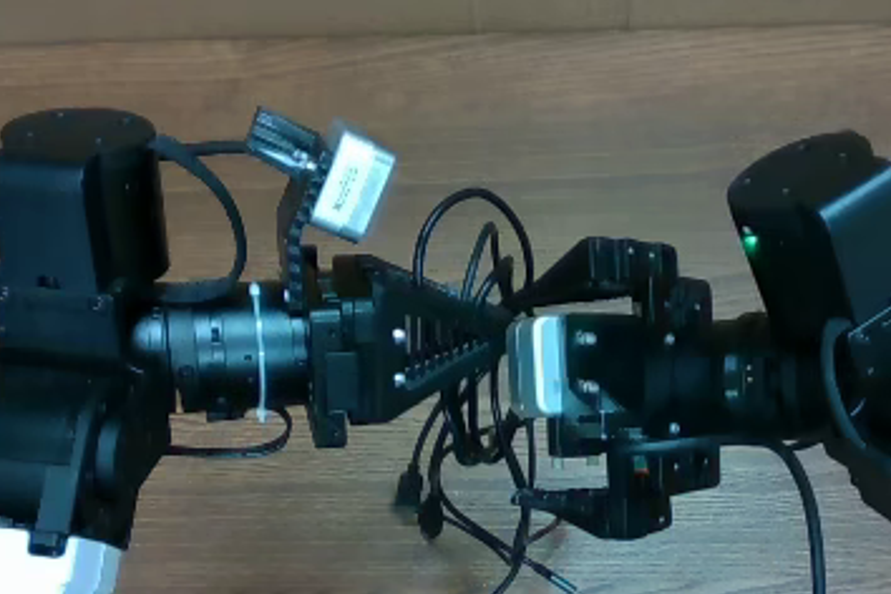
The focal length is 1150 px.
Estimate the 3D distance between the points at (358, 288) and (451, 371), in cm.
7.1
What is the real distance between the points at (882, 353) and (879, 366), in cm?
0.5
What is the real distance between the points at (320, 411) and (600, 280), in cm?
14.4
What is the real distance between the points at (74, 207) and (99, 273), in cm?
2.8
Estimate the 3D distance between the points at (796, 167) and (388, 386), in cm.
19.9
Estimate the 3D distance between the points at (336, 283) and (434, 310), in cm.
5.0
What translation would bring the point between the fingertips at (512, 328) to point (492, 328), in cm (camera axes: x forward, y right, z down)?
-0.9, -0.9, 0.1
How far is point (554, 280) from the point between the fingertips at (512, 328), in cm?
3.1
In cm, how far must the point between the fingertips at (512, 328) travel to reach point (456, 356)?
3.1
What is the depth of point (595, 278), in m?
0.528
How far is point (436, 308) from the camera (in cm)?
51.6
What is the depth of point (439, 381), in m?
0.531
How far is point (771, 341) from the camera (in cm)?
49.2
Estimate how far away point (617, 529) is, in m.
0.528
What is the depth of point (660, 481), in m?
0.515
